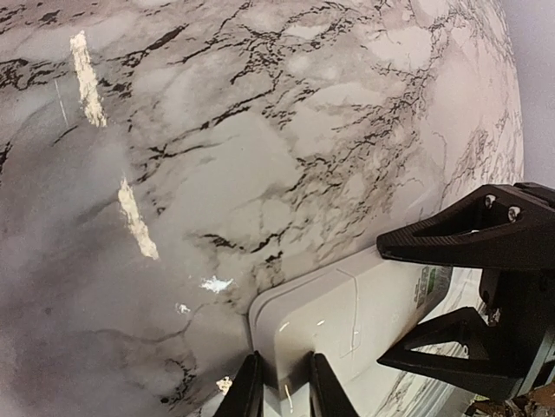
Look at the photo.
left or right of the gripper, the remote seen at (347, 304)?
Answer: right
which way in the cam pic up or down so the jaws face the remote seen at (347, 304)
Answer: up
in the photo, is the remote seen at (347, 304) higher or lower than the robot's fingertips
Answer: higher
